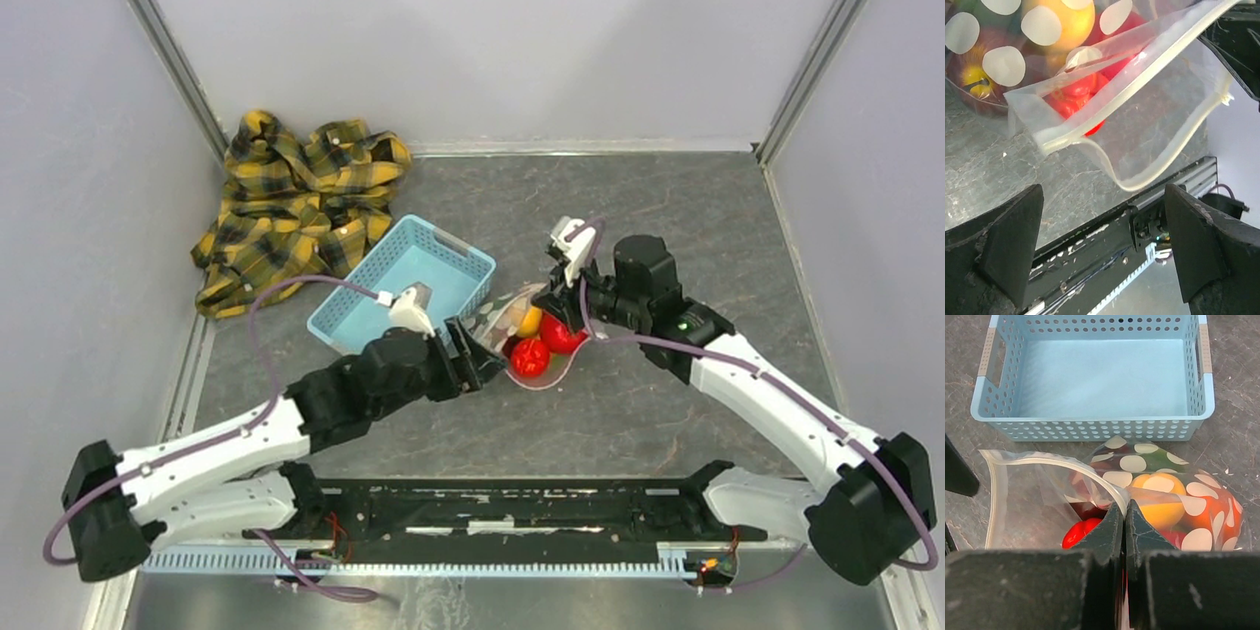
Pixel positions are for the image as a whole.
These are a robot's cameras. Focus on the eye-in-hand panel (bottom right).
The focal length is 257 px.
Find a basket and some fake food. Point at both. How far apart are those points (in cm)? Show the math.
Basket: at (1095, 426), depth ≈ 33.2 cm
Fake food: at (1158, 502), depth ≈ 21.3 cm
Offset across the image ≈ 10.8 cm
Depth offset = 33.2 − 21.3 = 11.9 cm
Total distance = √(offset across the image² + depth offset²) = √(10.8² + 11.9²) = 16.1 cm
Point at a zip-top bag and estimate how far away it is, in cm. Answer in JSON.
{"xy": [1135, 463], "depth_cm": 27.4}
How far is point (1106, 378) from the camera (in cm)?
41.2
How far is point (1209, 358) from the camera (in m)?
0.319
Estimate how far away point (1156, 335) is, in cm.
43.0
